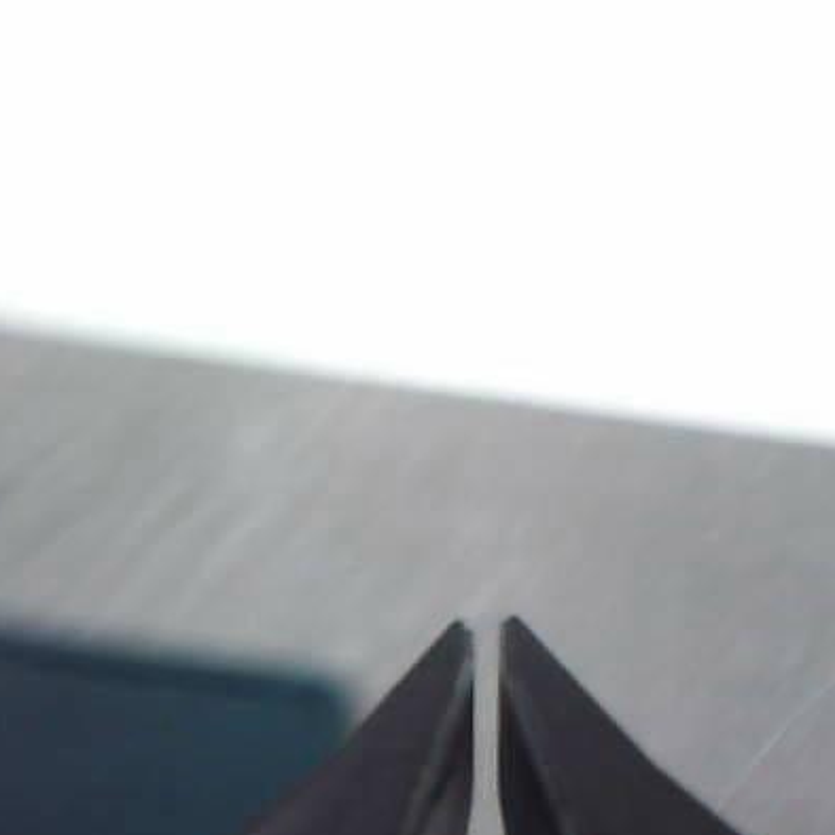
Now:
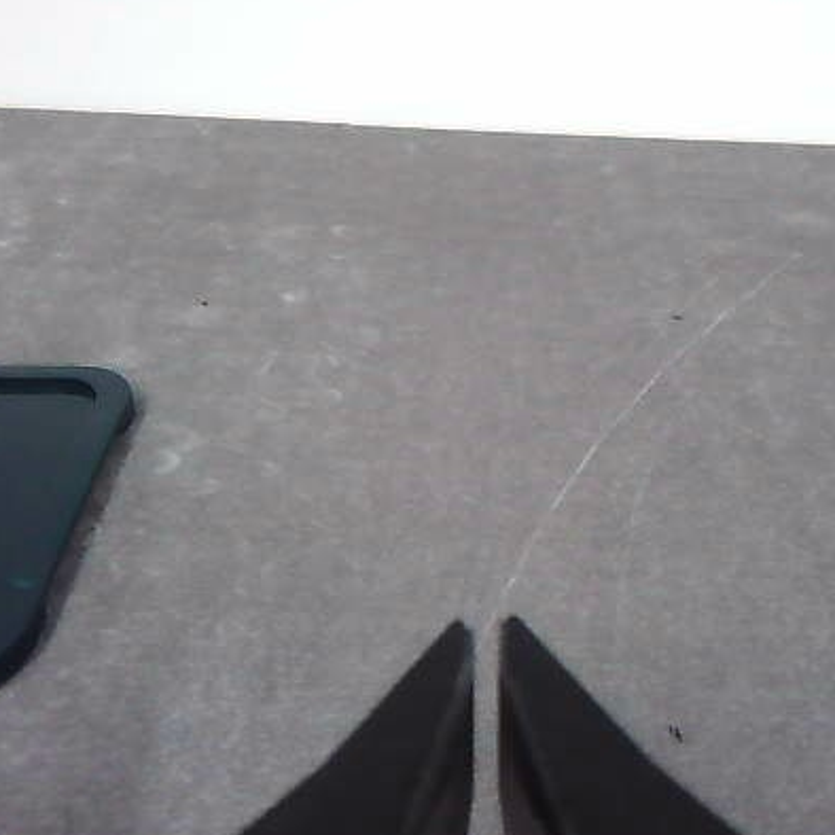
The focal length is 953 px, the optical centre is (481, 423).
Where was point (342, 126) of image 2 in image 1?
[528, 404]
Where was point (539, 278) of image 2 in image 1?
[685, 603]
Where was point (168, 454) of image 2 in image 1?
hidden
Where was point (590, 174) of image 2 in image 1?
[741, 479]
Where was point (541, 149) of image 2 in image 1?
[700, 444]
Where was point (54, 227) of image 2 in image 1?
[295, 509]
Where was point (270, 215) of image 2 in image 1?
[463, 506]
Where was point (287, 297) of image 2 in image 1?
[472, 605]
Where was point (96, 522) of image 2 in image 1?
hidden
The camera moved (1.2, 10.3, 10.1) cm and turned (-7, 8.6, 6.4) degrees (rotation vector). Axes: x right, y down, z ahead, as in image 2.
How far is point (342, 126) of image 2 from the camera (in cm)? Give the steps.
In image 1: (528, 404)
Lens distortion: small
Corrected for the turn = (528, 404) rotated by (7, -8.6, -6.4) degrees = (375, 289)
Shift in y = 289 - 126 = 163 px
Pixels from centre = 289 - 423 = -134 px
Depth = (focal length * move down - pixels from centre * move ahead) / shift = (953 * 10.3 - (-134) * 10.1) / 163 = (9815.9 - (-1353.4)) / 163 = 11169.3 / 163 = 68.5 cm
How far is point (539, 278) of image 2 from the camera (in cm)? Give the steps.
In image 1: (685, 603)
Lens distortion: small
Corrected for the turn = (685, 603) rotated by (7, -8.6, -6.4) degrees = (549, 467)
Shift in y = 467 - 278 = 189 px
Pixels from centre = 467 - 423 = 44 px
Depth = (focal length * move down - pixels from centre * move ahead) / shift = (953 * 10.3 - 44 * 10.1) / 189 = (9815.9 - 444.4) / 189 = 9371.5 / 189 = 49.6 cm
